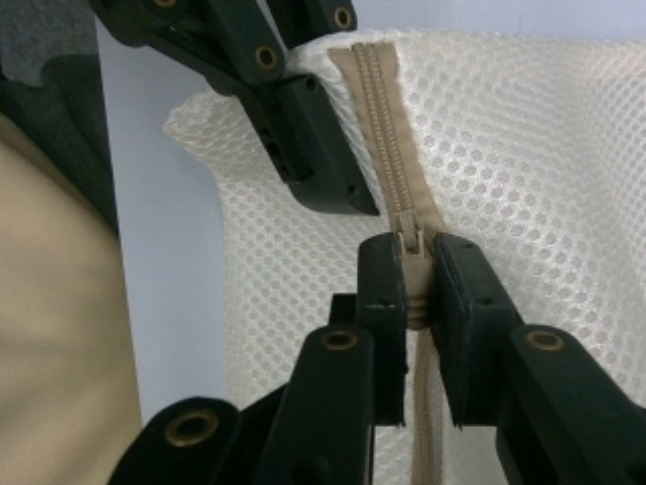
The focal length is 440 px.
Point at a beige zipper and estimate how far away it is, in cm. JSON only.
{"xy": [366, 65], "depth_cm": 11.4}
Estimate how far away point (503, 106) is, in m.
0.131
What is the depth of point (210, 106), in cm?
14.2
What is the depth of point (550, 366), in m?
0.060
